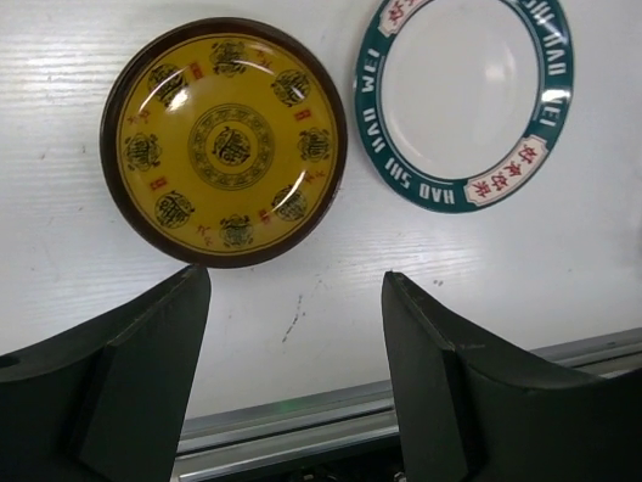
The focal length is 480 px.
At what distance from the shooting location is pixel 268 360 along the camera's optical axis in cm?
36.8

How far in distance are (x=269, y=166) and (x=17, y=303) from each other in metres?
0.182

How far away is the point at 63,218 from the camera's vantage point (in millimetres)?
291

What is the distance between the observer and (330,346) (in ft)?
1.251

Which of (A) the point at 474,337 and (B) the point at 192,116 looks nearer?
(A) the point at 474,337

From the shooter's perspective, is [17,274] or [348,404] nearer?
[17,274]

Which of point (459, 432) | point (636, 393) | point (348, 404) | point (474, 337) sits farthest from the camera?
point (348, 404)

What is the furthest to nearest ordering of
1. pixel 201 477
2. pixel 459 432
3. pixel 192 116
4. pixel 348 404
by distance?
pixel 348 404
pixel 201 477
pixel 192 116
pixel 459 432

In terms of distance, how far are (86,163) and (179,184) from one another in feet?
0.185

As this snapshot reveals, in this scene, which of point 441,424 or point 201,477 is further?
point 201,477

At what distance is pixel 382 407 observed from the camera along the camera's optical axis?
1.371ft

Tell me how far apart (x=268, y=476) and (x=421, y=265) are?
0.211 metres

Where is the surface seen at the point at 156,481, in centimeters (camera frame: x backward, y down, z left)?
(-10.5, 5.3, 3.6)

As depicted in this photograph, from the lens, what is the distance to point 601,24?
37.0 cm

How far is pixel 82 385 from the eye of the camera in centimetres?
7.1

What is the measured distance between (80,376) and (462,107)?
33.0cm

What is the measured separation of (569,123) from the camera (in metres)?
0.389

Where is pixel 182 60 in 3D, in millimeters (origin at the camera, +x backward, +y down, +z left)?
(-274, -106, 81)

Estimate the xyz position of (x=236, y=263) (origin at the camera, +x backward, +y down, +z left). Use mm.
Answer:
(-309, 14, 55)

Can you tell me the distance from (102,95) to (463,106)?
24.4cm

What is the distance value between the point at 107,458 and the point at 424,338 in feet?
0.196

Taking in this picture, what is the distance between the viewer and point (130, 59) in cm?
27.5

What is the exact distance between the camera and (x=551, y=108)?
14.34 inches
